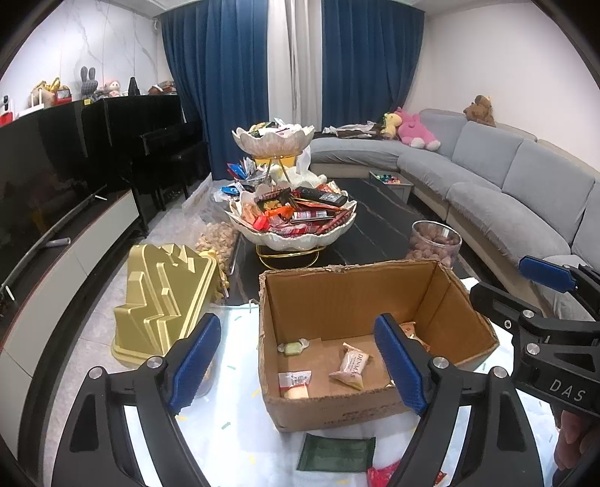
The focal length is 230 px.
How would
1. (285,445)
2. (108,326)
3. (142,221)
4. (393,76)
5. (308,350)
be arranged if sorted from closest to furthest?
(285,445)
(308,350)
(108,326)
(142,221)
(393,76)

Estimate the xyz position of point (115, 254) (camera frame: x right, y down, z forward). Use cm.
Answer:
(-116.7, -0.3, 114.5)

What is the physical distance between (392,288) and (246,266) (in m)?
0.331

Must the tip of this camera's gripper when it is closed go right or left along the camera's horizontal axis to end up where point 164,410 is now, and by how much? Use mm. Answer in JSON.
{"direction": "left", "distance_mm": 41}

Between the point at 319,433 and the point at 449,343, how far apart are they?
20.4cm

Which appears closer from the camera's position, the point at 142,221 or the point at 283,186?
the point at 283,186

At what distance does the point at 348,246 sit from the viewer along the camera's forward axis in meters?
0.564

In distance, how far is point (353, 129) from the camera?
182.9 cm

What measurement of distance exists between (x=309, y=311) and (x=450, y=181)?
1289mm

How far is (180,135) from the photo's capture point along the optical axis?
1.663 metres

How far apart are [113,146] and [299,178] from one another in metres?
1.443

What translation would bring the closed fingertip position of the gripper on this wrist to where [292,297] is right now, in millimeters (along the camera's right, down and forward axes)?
(-6, 17, 146)

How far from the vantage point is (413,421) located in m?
0.222

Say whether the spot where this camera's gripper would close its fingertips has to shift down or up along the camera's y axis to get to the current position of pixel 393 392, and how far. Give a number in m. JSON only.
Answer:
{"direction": "down", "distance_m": 0.074}

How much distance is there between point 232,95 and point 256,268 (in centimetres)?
225.3

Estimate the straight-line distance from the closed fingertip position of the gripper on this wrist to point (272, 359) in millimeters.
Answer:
118

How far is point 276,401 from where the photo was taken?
0.139 m

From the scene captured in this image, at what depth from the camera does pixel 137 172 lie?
126.9 cm

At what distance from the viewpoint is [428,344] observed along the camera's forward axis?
287mm

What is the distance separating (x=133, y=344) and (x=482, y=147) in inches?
86.97

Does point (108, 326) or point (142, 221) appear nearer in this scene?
point (108, 326)

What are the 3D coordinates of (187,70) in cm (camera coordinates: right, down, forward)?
(-118.2, -197.9, 167.7)

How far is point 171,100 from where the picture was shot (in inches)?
69.54

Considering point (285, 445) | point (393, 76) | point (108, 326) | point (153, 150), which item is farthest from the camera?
point (393, 76)

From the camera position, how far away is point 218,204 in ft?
1.708

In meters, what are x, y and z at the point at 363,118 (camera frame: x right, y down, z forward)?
(0.748, -1.557, 2.224)

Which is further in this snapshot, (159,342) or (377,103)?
(377,103)
